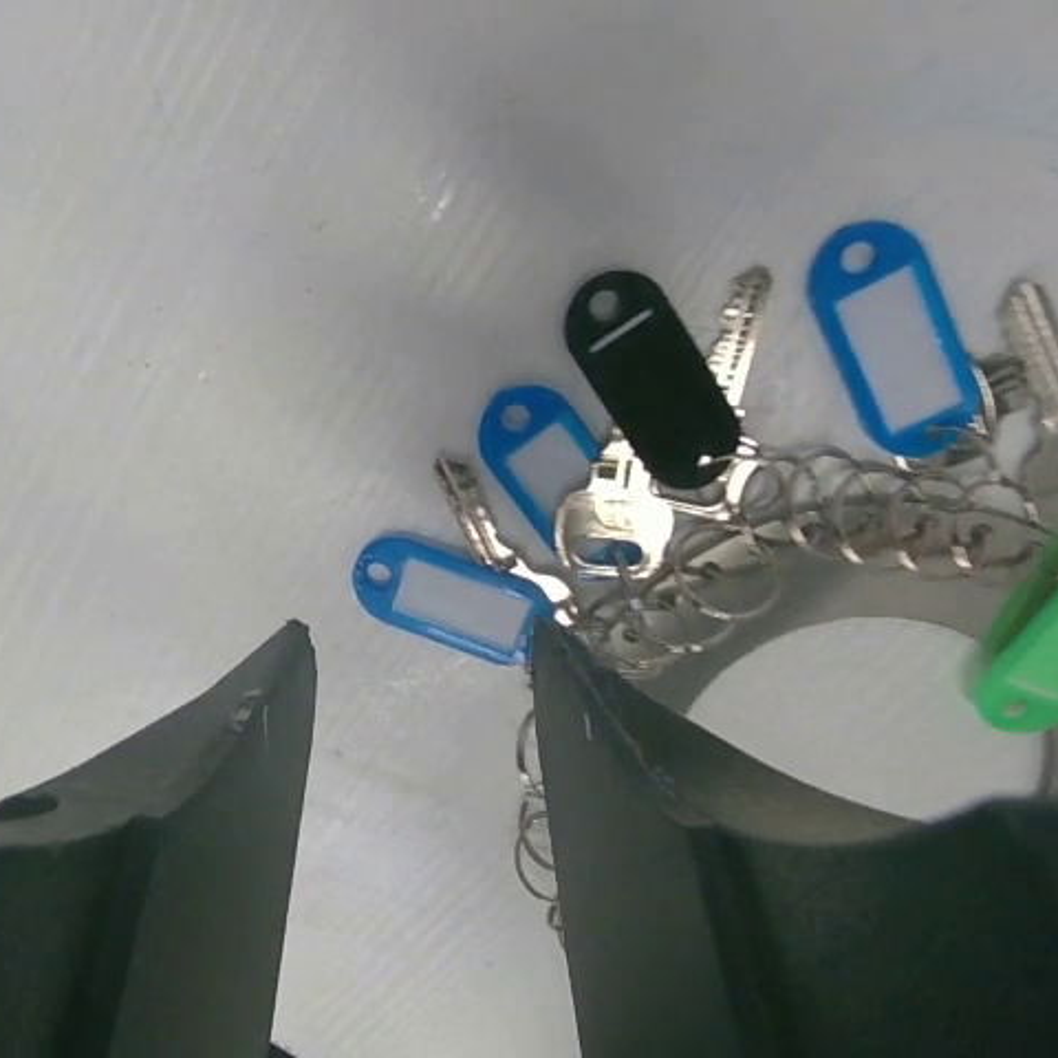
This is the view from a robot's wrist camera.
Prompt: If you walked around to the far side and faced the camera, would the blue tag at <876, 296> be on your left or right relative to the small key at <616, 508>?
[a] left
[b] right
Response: a

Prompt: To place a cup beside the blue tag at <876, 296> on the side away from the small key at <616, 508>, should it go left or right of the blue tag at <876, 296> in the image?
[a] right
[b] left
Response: a

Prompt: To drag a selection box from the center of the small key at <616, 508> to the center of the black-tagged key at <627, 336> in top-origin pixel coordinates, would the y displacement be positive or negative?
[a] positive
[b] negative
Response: b

